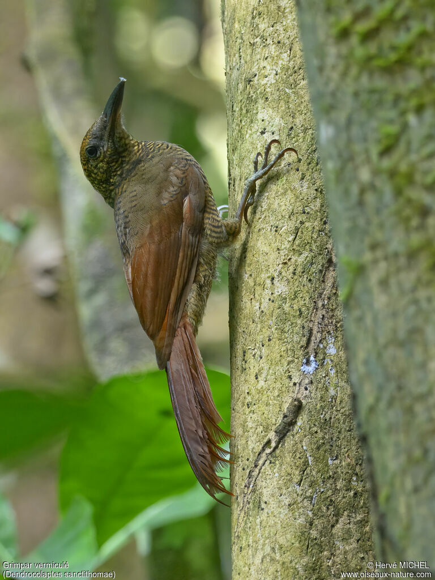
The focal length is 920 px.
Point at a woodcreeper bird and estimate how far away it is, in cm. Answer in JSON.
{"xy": [170, 261], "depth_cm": 59.5}
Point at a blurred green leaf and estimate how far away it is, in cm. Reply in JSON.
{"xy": [129, 449], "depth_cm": 60.2}
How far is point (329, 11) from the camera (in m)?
0.326
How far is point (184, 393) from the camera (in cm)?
53.5
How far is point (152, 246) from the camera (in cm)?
60.3
